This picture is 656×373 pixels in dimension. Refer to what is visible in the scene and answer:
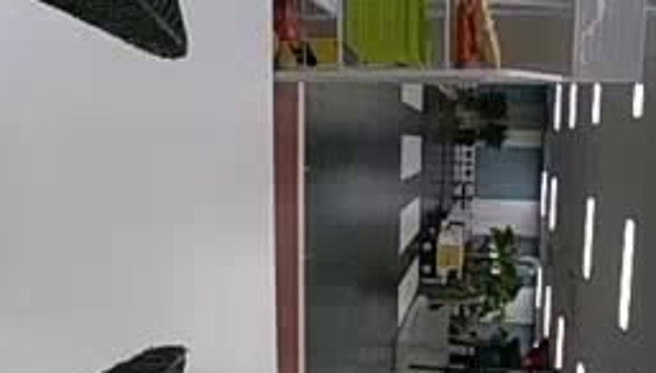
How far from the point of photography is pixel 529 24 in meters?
1.916

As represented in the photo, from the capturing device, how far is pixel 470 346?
8.168 metres

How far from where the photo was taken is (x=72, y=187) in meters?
0.327

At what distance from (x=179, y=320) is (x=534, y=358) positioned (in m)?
8.554

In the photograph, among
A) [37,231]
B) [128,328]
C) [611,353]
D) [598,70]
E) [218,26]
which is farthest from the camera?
[611,353]

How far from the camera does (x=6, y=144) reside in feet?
0.939

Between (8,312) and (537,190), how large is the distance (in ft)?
29.839

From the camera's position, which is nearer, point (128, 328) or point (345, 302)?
point (128, 328)

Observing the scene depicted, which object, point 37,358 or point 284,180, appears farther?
point 284,180

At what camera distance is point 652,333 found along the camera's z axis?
4797mm

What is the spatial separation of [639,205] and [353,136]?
3.377m

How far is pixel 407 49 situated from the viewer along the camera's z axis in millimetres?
1402

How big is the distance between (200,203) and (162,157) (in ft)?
0.207

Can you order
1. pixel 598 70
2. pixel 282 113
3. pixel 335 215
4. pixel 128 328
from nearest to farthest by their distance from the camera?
pixel 128 328, pixel 598 70, pixel 282 113, pixel 335 215

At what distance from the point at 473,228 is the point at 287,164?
646.1 centimetres

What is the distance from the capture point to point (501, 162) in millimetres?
8782

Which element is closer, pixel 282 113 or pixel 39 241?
pixel 39 241

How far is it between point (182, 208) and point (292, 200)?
2.684m

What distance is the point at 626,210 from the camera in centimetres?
586.2

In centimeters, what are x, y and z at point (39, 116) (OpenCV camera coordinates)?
(-14.4, -3.5, 30.4)

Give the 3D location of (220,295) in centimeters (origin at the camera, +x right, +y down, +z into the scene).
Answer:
(-9.1, 9.4, 49.4)

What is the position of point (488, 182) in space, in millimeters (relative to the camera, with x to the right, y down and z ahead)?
(2651, -64, 8838)

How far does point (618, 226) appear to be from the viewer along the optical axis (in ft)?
20.341
